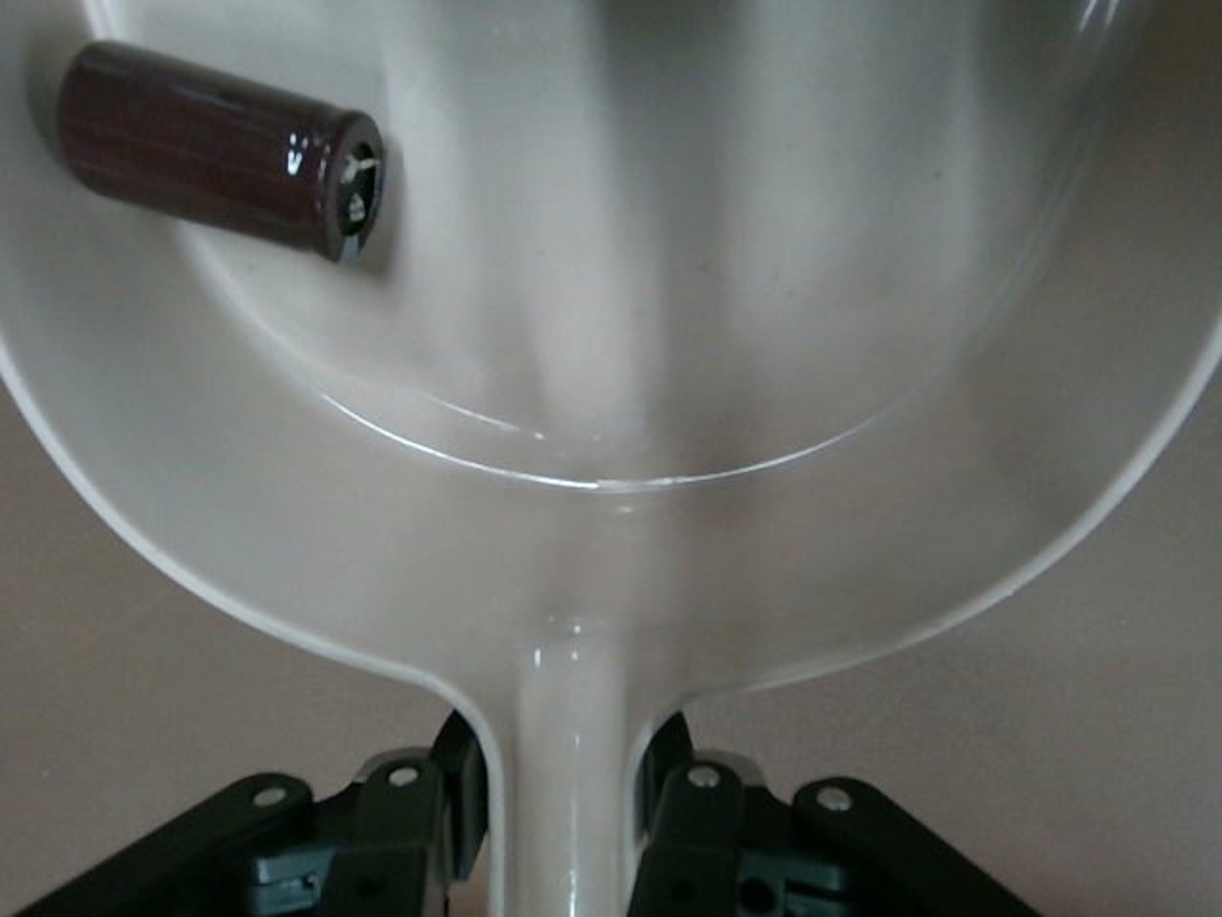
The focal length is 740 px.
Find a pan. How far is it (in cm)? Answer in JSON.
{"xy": [667, 287], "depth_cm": 16.1}
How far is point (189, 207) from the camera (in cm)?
13.4
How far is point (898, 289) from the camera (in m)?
0.157
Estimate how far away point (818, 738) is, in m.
0.229
